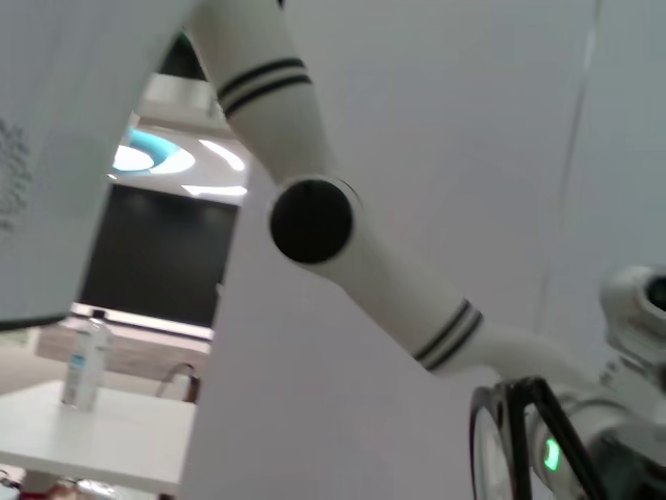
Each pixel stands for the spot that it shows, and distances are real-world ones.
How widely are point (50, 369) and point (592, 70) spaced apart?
364.0 cm

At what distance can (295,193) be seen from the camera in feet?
1.30

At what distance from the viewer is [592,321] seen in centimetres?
70.2

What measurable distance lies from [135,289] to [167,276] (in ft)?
0.73

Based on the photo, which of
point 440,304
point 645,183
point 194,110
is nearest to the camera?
point 440,304

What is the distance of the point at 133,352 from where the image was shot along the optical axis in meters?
3.82

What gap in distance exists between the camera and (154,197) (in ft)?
13.13

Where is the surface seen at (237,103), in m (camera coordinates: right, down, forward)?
(-0.066, -0.096, 0.410)

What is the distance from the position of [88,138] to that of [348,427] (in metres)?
0.54

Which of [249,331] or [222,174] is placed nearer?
[249,331]

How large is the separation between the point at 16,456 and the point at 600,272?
75.6 cm

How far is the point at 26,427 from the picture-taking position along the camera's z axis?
0.93m

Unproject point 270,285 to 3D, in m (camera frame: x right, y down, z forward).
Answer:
(-0.084, 0.041, 0.753)

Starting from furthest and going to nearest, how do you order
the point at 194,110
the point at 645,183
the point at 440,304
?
the point at 194,110 > the point at 645,183 > the point at 440,304

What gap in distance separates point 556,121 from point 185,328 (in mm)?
3400

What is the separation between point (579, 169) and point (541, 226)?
7.8cm

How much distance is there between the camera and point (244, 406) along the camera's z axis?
743 millimetres

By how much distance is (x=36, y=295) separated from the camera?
24.3cm

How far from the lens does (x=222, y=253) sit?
3.84m

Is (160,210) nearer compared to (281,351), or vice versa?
(281,351)

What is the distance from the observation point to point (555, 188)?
0.72m

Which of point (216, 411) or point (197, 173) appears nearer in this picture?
point (216, 411)

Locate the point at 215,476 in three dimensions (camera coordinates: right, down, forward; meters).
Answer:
(-0.145, 0.261, 0.738)
